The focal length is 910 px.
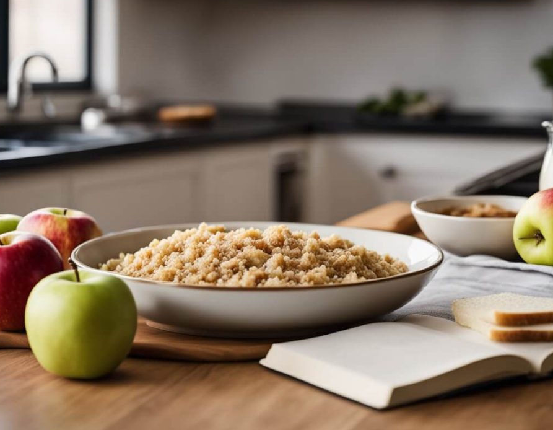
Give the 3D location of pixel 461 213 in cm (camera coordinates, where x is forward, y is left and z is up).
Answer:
(145, -29, 0)

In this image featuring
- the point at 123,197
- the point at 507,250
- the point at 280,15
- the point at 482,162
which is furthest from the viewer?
the point at 280,15

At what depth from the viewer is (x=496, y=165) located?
3499mm

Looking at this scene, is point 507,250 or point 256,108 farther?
point 256,108

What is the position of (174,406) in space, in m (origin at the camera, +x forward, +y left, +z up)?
(0.82, 0.09, -0.17)

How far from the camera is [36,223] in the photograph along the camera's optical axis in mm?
1194

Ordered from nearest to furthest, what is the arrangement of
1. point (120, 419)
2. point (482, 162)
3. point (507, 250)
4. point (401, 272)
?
point (120, 419), point (401, 272), point (507, 250), point (482, 162)

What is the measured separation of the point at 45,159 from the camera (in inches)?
98.7

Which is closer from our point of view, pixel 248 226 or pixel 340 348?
pixel 340 348

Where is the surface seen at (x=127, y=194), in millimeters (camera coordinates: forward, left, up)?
(2876, 471, 65)

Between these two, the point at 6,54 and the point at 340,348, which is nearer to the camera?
the point at 340,348

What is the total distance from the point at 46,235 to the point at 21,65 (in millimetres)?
2109

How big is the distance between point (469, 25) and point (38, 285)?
3.56m

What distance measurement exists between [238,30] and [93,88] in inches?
34.7

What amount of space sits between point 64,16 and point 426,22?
164 cm

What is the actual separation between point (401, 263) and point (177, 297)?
299mm

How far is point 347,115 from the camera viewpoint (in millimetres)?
4232

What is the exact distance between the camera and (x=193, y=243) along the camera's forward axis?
3.41ft

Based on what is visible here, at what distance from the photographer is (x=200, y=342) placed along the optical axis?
0.98 m

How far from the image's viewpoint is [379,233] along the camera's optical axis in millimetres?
1230

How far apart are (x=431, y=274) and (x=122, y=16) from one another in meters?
3.36

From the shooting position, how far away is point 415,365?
85cm

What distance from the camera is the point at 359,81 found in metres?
4.40
